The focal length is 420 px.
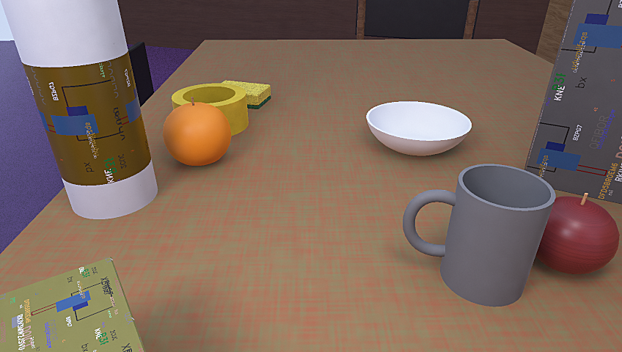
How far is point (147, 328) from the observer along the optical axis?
306 millimetres

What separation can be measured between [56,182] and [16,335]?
6.703 feet

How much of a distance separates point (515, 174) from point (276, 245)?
21.2 centimetres

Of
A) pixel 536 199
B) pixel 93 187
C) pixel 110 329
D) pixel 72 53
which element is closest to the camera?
pixel 110 329

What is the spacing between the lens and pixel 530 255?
0.999 ft

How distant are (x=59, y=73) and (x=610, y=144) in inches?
20.68

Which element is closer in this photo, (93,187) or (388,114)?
(93,187)

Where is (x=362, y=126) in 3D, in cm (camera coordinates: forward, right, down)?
(63.0, 7.8, -7.5)

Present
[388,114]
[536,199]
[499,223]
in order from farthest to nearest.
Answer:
[388,114], [536,199], [499,223]

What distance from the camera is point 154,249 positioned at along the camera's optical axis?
383 mm

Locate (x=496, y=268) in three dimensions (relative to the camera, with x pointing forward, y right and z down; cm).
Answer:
(30.5, 13.6, 6.7)

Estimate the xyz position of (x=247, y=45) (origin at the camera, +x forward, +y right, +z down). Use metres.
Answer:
(1.100, -0.167, -0.345)

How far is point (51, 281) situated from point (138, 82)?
188.0cm

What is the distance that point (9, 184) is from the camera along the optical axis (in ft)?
6.404

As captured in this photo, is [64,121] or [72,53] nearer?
[72,53]

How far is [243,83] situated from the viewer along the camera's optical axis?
728 millimetres

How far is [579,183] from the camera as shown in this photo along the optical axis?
457 mm

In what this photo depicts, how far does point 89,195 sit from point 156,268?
114 mm

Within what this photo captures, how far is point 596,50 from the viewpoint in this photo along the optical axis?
0.398 meters

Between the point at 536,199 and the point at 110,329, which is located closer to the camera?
the point at 110,329

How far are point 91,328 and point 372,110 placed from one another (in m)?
0.450

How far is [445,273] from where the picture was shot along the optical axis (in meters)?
0.343

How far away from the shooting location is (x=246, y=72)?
88.1 cm
